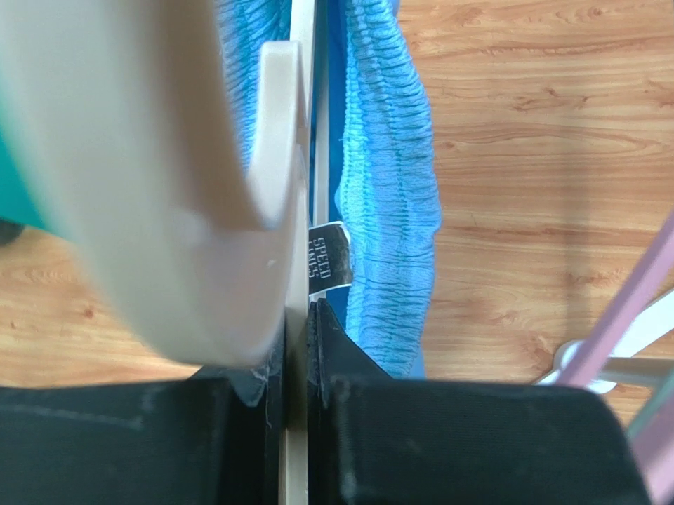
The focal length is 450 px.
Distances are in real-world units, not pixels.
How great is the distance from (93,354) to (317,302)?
1.973ft

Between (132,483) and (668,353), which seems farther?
(668,353)

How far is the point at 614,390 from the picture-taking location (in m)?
0.509

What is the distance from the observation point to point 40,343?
629mm

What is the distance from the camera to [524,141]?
585mm

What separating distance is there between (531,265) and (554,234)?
0.046 m

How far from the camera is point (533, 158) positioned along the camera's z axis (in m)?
0.579

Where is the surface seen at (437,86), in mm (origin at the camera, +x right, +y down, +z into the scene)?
(134, -223, 618)

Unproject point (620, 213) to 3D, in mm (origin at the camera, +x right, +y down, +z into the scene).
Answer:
(330, -45, 551)

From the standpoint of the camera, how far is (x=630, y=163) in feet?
1.840

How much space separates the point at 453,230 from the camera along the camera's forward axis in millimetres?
575

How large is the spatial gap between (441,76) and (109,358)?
598 mm

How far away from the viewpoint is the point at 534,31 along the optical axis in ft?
2.015

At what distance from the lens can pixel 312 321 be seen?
113mm

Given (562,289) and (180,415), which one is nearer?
(180,415)

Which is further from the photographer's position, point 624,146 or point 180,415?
point 624,146

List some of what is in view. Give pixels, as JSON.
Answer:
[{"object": "gathered waistband", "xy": [382, 190]}, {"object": "hanger", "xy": [176, 190]}]

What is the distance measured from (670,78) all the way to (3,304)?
963 millimetres
